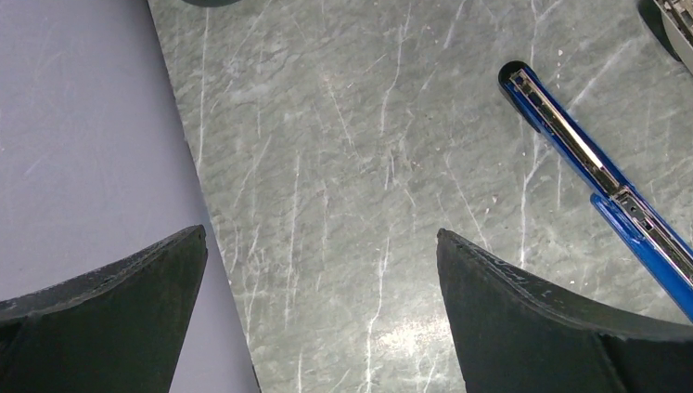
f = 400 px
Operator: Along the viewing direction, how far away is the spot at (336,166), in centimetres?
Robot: about 42.8 cm
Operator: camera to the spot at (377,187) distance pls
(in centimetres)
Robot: about 41.8 cm
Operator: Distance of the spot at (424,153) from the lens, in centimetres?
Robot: about 40.2 cm
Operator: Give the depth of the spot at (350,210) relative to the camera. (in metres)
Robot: about 0.427 m
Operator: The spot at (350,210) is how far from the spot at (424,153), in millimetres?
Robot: about 97 mm
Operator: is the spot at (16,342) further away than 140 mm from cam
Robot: no
